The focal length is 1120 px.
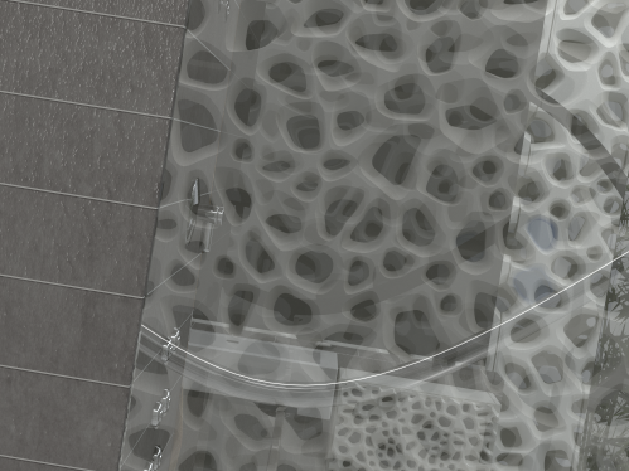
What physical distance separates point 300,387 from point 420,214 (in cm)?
31

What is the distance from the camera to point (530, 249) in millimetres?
1625

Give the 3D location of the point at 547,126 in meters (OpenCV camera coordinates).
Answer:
(0.33, -0.16, 1.61)

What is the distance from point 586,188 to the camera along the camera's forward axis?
1.62 meters

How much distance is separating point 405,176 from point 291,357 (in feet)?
1.02

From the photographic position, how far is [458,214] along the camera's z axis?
5.32 feet

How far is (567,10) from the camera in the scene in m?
1.60

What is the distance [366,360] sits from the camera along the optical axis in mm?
1637

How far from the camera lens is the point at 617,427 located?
5.38 ft

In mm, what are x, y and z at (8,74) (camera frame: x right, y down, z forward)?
(-447, -234, 1611)

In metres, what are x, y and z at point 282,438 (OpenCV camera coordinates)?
(-0.05, 0.30, 1.65)

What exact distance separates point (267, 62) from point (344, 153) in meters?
0.17

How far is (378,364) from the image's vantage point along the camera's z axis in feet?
5.37

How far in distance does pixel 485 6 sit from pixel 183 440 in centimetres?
77

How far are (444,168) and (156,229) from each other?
1.40ft

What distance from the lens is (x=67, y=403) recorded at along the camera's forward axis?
5.39 feet

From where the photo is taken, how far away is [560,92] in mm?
1609

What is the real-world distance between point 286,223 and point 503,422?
0.43m
